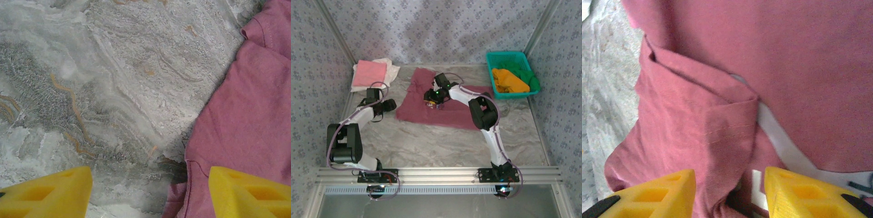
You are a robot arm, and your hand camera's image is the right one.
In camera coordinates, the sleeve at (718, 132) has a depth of ten centimetres.
